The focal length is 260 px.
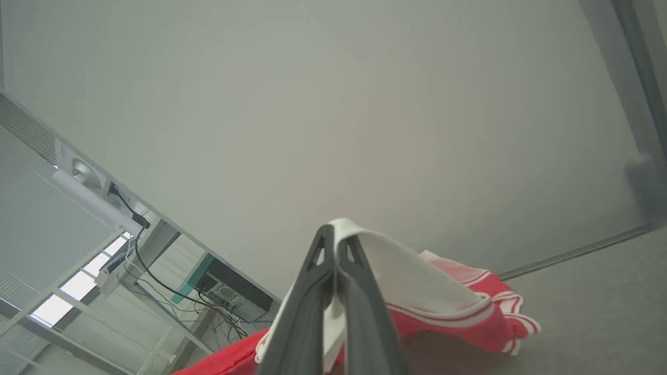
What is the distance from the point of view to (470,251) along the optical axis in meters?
0.528

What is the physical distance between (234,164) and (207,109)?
0.380ft

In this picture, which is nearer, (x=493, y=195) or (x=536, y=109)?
(x=536, y=109)

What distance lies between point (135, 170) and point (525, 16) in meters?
0.756

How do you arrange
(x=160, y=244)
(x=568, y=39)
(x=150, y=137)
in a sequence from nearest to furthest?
(x=568, y=39), (x=150, y=137), (x=160, y=244)

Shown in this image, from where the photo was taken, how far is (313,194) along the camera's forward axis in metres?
0.533

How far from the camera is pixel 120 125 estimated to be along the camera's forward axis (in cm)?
51.1

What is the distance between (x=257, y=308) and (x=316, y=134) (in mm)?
1008

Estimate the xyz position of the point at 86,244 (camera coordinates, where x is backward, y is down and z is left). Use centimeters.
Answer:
(-135.9, 31.9, 134.8)

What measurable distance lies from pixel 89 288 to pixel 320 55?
1.723 meters

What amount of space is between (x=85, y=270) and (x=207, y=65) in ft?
5.123

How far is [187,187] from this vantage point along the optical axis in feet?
1.896

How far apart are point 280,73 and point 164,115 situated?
0.254 meters

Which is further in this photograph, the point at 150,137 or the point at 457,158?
the point at 150,137

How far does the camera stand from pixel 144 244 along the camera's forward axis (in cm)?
76.6

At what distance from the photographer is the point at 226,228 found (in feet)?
2.084

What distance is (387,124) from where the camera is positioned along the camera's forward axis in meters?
0.422

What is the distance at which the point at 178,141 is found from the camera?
1.685 feet

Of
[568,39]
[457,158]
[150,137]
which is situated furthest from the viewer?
[150,137]

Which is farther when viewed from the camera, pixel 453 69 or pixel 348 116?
pixel 348 116

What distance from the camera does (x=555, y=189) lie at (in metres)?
0.411

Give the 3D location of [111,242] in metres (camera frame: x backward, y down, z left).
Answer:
(-1.417, 0.318, 1.250)

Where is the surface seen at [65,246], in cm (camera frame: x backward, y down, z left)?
(-130.3, 31.7, 141.6)
